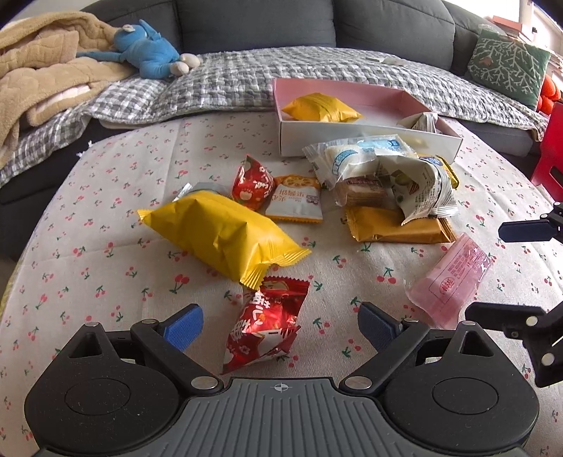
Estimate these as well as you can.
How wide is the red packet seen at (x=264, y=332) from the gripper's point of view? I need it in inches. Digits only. 1.3
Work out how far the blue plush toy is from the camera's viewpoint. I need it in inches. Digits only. 20.3
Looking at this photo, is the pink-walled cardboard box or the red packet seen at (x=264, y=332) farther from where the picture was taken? pink-walled cardboard box
